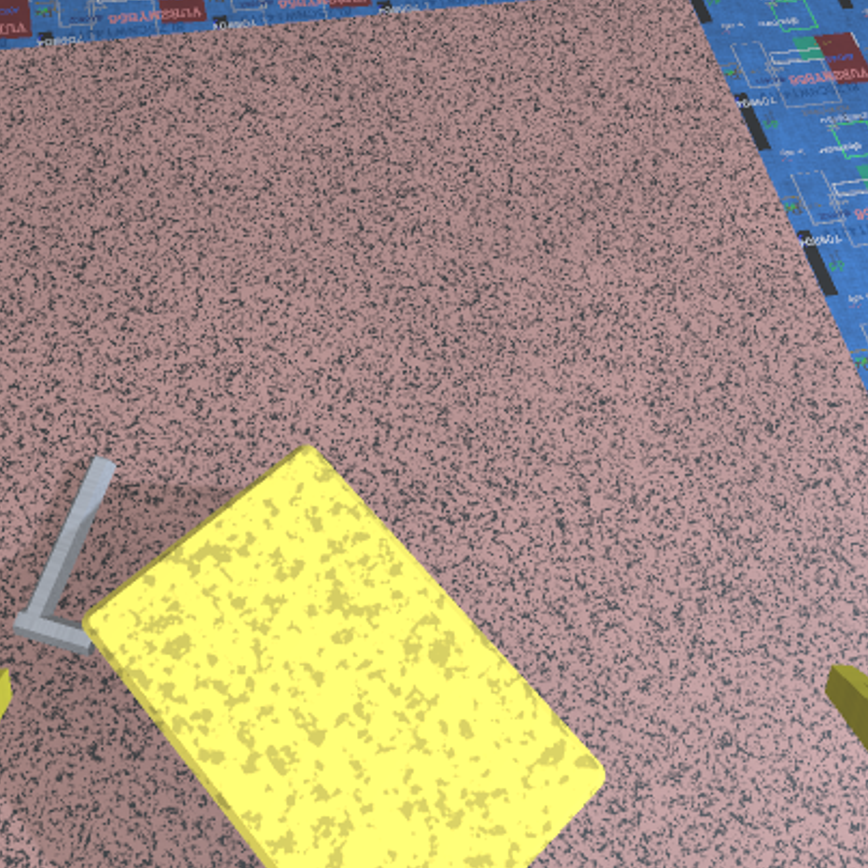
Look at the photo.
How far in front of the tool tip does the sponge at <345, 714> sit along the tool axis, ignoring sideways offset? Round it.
6 cm.
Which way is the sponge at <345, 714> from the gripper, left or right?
Left.
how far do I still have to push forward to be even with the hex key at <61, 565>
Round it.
11 cm.
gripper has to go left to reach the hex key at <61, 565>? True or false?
True.
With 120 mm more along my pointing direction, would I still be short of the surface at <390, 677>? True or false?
False.
